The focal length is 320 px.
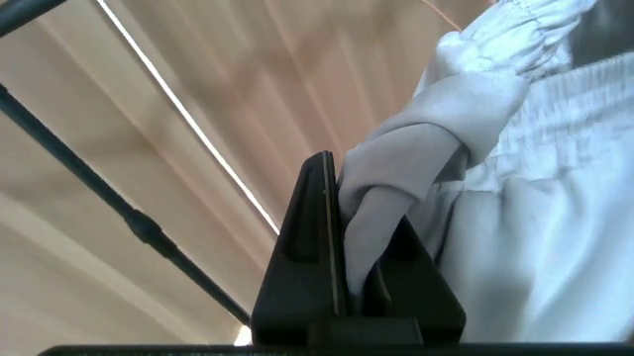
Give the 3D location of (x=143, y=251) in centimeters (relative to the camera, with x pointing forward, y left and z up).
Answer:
(83.4, 44.7, -19.2)

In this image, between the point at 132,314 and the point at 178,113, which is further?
the point at 132,314

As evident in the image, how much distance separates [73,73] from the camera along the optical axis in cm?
59.1

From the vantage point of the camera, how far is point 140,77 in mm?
606

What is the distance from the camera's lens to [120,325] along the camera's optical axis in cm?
95.7

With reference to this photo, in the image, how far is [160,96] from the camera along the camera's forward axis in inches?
24.99

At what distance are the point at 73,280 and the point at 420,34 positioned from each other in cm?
105.1

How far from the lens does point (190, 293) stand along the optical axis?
0.971 m

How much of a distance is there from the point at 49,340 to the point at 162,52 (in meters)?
0.876

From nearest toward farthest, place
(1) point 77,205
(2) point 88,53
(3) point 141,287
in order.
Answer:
(2) point 88,53, (1) point 77,205, (3) point 141,287

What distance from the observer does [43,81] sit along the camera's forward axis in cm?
58.6

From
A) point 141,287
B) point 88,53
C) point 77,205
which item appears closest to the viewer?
point 88,53

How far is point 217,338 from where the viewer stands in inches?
44.38

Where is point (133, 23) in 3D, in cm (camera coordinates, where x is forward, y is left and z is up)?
(56.8, 32.3, 27.5)

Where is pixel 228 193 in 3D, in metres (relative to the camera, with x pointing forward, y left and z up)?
(0.807, 0.217, -0.038)

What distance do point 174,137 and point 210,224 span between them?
0.283 meters

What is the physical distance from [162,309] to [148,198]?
400mm

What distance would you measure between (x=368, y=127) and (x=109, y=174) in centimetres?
61.7

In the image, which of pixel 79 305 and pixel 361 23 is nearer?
pixel 361 23

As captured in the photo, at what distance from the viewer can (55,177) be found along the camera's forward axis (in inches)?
26.05

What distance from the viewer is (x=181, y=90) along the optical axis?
650mm

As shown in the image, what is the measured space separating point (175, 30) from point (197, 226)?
0.493 m
